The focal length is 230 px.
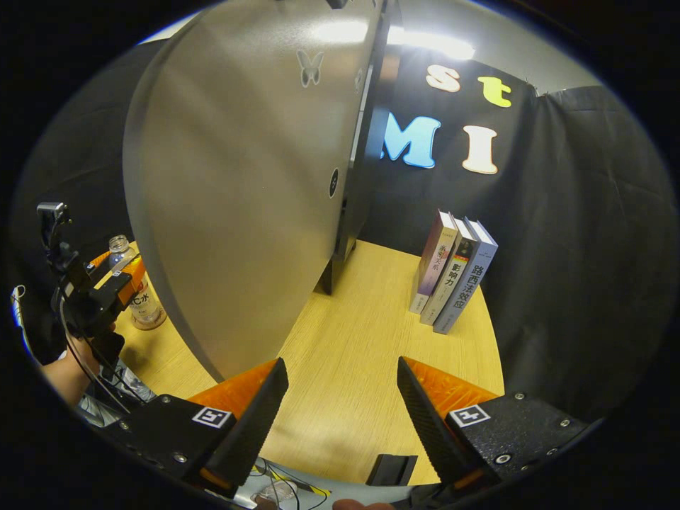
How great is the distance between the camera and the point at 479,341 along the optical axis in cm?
40.7

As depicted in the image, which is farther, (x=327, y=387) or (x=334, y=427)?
(x=327, y=387)

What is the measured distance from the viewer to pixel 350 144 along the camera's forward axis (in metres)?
0.308

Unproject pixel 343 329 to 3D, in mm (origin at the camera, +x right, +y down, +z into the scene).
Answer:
(8, 168, 425)

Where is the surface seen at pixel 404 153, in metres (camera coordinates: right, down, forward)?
(0.256, -0.466, 0.802)

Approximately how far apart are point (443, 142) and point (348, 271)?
724 millimetres

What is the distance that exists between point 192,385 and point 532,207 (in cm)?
113.1

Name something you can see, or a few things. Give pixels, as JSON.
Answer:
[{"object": "large grey cabinet door", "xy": [242, 191]}]

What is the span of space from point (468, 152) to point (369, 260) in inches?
26.67

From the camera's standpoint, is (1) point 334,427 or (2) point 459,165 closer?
(1) point 334,427

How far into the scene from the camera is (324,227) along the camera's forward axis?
32.8cm

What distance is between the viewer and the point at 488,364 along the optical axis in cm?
34.7

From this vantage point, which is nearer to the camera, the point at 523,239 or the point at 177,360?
the point at 177,360

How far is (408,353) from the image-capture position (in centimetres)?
38.1

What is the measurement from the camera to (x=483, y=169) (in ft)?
2.417

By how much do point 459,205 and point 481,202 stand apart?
103 mm

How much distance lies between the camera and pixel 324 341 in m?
0.395

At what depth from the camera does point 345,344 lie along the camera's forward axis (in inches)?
15.46
